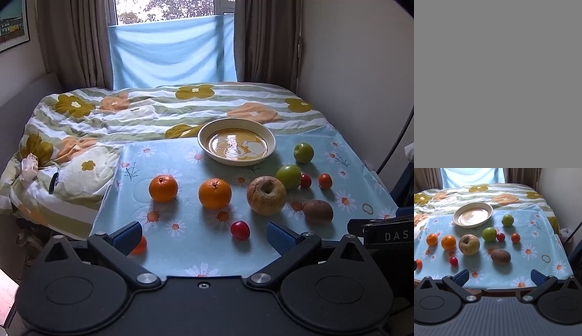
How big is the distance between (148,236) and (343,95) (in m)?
1.274

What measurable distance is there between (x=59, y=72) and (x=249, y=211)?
1864mm

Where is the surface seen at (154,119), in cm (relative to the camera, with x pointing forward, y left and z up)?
(100.4, 27.6, 32.9)

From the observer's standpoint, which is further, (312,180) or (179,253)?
(312,180)

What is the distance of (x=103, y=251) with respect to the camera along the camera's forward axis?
7.4 centimetres

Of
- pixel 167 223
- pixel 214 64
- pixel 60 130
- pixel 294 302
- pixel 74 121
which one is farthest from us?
pixel 214 64

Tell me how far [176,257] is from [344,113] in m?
1.235

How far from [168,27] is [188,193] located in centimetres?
156.6

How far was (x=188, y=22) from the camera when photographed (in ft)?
3.969

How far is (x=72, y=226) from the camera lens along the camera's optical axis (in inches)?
26.23

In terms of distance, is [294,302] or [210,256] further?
[210,256]

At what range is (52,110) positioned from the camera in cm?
91.0

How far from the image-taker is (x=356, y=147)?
86.3 centimetres

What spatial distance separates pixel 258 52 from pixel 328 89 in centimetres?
65.3

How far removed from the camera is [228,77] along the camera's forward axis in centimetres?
160.3

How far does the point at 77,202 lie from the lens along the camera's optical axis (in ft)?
2.154

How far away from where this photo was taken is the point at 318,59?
1016 millimetres

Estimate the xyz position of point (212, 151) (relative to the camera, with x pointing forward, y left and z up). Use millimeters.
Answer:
(476, -21, 70)

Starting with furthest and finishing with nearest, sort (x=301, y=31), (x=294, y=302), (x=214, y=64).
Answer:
(x=214, y=64), (x=301, y=31), (x=294, y=302)

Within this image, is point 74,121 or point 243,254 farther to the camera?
point 74,121

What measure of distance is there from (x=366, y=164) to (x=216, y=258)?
1.015 meters

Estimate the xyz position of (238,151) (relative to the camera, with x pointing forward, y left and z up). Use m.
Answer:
(0.471, -0.084, 0.068)

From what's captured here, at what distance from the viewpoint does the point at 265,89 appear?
4.043 ft
